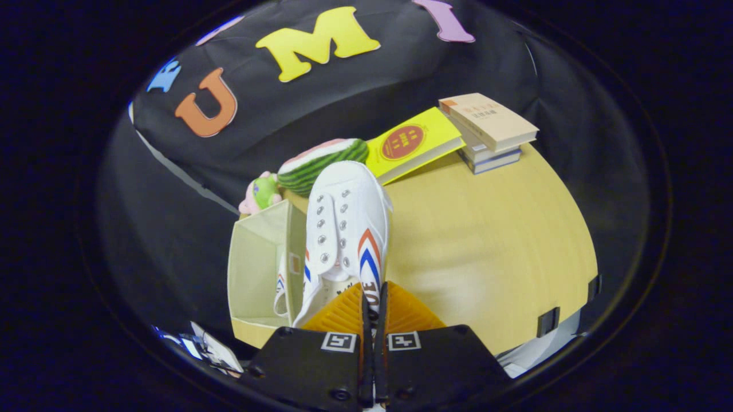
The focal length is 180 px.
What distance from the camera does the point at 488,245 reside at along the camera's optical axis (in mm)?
178

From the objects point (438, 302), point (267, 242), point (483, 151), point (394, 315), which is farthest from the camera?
point (267, 242)

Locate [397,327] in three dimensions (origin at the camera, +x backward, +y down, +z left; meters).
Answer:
(-0.073, 0.069, -0.013)

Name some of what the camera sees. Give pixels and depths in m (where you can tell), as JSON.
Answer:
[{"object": "open cream fabric storage box", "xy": [257, 263]}, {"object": "table", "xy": [486, 246], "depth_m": 0.178}]

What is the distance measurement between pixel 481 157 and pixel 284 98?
410 mm

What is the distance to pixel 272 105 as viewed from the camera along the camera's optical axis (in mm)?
306

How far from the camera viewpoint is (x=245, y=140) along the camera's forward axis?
34.6 centimetres

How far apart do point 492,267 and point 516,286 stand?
0.043 m

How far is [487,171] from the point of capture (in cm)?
23.7

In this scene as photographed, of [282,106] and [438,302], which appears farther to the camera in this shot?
[282,106]

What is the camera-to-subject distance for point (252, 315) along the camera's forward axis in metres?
0.189

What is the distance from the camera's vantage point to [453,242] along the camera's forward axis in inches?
7.71

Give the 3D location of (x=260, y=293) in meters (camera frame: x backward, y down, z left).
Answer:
(-0.225, 0.159, 0.180)

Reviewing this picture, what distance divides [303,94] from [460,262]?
450mm

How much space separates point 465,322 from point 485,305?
0.029 m

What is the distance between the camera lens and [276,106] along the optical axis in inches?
12.20

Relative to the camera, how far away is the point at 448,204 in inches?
8.97

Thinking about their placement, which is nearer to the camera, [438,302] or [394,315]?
[394,315]
